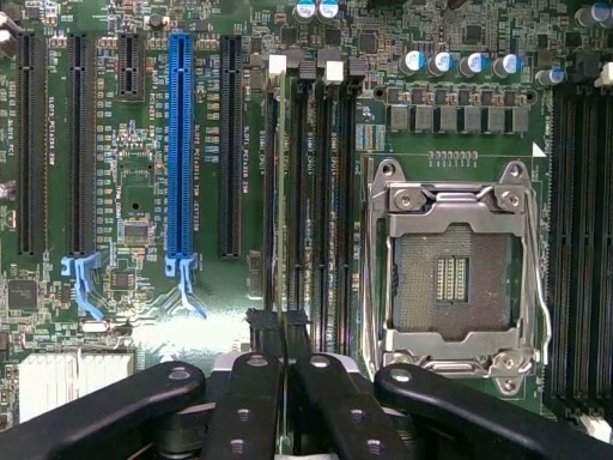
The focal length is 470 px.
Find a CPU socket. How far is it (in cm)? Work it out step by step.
Pixel: (453, 291)
Opposite edges: (362, 274), (540, 279)
Size in pixels = sqrt((540 - 362)^2 + (279 - 274)^2) = 178 px
Real size ≈ 7.6 cm
Depth = focal length * real size / size in pixels = 470 * 7.6 / 178 = 20.1 cm
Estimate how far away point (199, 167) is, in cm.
19.8
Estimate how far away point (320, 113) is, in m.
0.198
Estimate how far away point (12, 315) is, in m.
0.198
